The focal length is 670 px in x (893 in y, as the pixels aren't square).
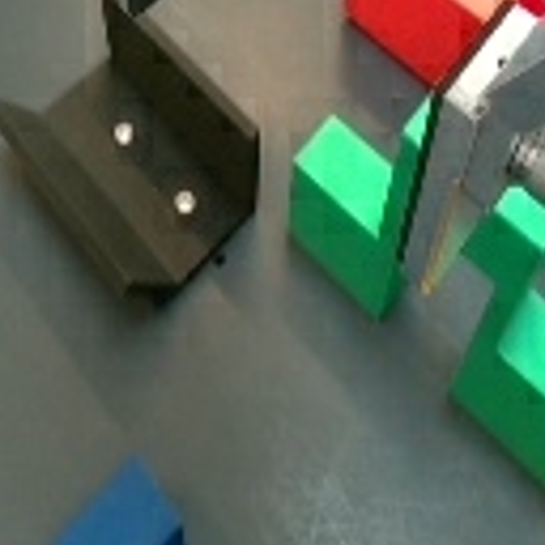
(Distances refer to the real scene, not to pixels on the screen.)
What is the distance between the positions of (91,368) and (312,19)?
21.9 cm

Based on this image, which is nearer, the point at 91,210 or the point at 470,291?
the point at 91,210

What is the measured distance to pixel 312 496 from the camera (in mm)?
298

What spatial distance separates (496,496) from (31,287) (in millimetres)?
234

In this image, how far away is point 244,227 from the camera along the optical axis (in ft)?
1.164

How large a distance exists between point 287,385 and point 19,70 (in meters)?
0.222

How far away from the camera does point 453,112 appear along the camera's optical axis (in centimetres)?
10.8

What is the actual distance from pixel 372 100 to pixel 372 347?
12.3cm

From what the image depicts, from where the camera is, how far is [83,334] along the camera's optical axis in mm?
325

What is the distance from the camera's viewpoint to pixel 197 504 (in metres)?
0.295

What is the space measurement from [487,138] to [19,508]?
0.251 m

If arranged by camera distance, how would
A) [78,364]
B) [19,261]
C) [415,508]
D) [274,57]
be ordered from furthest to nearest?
1. [274,57]
2. [19,261]
3. [78,364]
4. [415,508]

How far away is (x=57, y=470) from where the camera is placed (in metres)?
0.297

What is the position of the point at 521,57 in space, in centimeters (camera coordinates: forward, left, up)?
(10.2, -3.8, 2.5)

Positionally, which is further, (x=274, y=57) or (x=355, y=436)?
(x=274, y=57)

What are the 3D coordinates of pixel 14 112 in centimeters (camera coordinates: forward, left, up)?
(34.6, 13.8, 6.4)

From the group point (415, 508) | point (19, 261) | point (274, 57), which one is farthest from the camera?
point (274, 57)

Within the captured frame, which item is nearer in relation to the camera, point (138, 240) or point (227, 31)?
point (138, 240)

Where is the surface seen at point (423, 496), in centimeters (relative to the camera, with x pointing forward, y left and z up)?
(30.1, -6.7, -7.4)

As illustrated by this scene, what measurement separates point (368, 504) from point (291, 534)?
0.116ft

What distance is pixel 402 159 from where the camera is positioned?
26.3cm

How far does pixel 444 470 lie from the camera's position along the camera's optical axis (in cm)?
30.6

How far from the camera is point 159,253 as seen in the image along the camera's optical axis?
1.109 ft
